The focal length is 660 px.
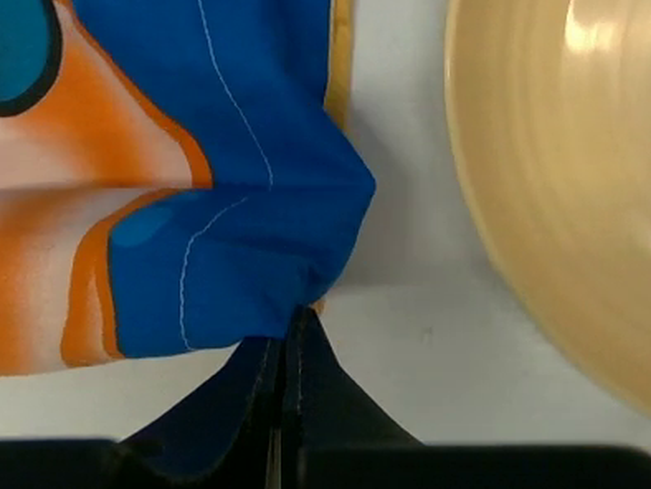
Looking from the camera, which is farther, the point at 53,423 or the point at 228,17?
the point at 53,423

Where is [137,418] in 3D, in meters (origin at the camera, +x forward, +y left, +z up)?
(0.228, 0.066, -0.061)

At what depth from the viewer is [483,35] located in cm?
16.6

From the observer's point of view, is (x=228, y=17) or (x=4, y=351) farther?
(x=4, y=351)

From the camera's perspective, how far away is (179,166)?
0.661 ft

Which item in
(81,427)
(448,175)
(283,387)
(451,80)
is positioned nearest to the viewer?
(283,387)

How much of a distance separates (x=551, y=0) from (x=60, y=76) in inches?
5.76

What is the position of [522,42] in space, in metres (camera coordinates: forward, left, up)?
(0.170, -0.052, 0.053)

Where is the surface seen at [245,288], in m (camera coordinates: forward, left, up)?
(0.171, 0.021, -0.011)

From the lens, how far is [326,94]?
187mm

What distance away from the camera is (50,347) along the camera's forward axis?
197 mm

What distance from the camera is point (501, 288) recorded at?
0.624 ft

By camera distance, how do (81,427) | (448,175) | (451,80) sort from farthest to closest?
(81,427) > (448,175) > (451,80)

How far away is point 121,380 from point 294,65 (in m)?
0.123

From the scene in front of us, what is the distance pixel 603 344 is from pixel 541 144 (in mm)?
56

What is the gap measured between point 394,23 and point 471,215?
0.057 meters

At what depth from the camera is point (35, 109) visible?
208 millimetres

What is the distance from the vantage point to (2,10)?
20.1 cm

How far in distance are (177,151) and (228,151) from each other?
0.018 metres

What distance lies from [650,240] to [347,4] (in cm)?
10.5

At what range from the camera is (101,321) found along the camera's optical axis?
0.617 feet

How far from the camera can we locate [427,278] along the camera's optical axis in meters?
0.194

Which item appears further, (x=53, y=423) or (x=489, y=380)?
(x=53, y=423)
